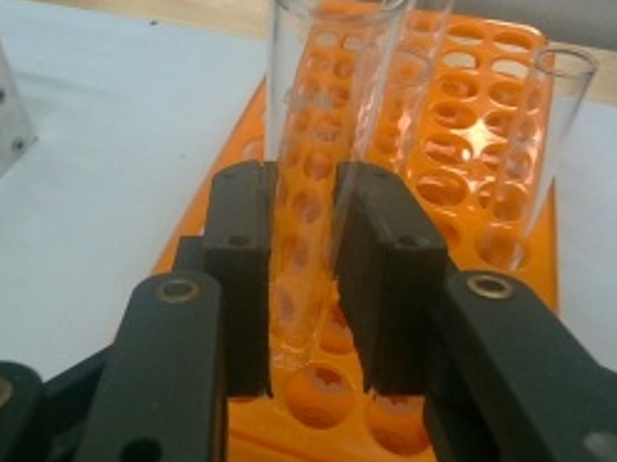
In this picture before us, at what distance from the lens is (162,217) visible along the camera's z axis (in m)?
0.25

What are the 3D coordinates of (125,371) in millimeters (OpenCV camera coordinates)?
(-20, 15, 58)

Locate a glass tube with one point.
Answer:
(317, 140)

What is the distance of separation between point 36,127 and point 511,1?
1.89 meters

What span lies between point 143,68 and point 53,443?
0.31 metres

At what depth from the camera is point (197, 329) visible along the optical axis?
0.213 ft

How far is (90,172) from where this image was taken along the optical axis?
0.27 metres

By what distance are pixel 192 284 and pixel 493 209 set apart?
14.6 cm

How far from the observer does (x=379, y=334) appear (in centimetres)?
8.3

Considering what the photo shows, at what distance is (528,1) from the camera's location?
1836 mm

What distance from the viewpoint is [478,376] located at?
0.215 feet

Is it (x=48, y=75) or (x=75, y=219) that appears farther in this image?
(x=48, y=75)

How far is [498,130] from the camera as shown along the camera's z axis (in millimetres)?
227

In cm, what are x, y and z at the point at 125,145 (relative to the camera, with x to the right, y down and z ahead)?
(-9.9, -4.6, 28.3)

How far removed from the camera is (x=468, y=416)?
2.96 inches

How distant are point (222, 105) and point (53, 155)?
9.7cm

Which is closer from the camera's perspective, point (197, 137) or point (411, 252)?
point (411, 252)

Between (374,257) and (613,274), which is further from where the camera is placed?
(613,274)
